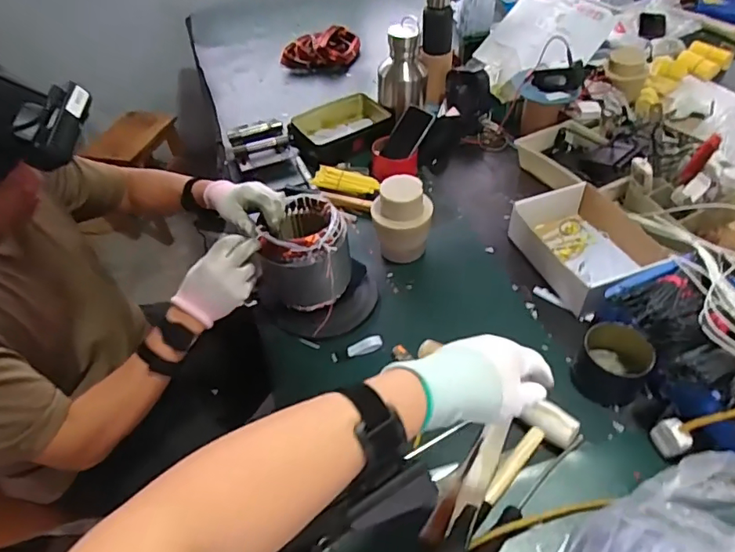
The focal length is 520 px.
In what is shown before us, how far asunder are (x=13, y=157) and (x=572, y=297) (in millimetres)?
859

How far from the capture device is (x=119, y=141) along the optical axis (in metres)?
2.03

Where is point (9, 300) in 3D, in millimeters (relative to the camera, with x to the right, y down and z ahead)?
(-512, 35, 741)

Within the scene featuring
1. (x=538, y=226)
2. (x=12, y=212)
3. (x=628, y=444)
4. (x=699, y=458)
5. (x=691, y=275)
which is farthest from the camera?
(x=538, y=226)

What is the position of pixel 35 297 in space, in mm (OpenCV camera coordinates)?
(-501, 33, 782)

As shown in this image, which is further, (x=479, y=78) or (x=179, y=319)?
(x=479, y=78)

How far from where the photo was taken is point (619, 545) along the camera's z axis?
0.59m

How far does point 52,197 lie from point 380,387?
76.0 cm

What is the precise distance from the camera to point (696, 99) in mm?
1361

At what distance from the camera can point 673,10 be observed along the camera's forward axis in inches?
67.31

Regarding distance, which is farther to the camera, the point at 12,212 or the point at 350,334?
the point at 350,334

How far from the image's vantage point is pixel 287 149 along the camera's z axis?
4.276 ft

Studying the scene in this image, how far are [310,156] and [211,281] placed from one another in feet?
1.97

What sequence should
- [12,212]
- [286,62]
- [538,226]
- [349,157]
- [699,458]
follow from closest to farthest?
1. [699,458]
2. [12,212]
3. [538,226]
4. [349,157]
5. [286,62]

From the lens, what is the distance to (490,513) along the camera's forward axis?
680mm

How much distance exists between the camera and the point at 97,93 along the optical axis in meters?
2.50

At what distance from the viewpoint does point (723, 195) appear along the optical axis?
96.8 centimetres

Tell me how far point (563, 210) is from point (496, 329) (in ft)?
1.16

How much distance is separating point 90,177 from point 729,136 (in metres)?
1.29

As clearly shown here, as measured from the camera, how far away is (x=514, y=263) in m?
1.03

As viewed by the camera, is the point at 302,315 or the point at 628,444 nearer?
the point at 628,444

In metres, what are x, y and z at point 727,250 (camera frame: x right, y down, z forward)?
(0.592, -0.042, 0.853)

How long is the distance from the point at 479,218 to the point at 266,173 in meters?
0.51
